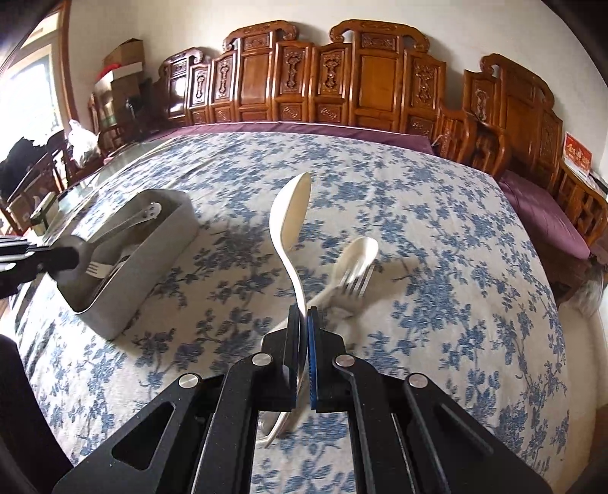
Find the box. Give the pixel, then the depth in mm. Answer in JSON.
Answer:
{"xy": [159, 262], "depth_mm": 234}

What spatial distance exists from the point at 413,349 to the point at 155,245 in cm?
28.0

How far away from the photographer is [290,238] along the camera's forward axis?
0.144 m

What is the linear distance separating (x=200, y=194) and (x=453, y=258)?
0.404 m

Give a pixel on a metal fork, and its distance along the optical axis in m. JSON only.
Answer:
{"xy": [353, 283], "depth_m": 0.225}

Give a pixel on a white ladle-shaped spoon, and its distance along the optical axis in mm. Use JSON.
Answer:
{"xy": [288, 216], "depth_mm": 140}

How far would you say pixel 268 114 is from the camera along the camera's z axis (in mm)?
1186

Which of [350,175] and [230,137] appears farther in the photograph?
[230,137]

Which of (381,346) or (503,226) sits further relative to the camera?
(503,226)

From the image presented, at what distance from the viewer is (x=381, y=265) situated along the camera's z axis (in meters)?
0.249

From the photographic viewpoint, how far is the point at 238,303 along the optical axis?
0.219 meters

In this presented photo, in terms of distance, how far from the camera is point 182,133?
1.205 meters

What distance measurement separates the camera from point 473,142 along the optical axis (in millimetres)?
473

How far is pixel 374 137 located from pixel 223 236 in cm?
90.0

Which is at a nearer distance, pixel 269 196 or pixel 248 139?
pixel 269 196

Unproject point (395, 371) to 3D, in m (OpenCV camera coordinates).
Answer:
(0.077, 0.095, 0.167)

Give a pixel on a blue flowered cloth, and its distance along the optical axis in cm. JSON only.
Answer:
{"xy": [418, 227], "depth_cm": 29.4}

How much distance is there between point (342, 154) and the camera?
1.555 ft

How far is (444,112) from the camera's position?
2.376 feet

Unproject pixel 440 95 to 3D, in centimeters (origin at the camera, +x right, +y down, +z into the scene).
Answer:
(68.4, -80.0, 80.6)

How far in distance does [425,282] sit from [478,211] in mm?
236
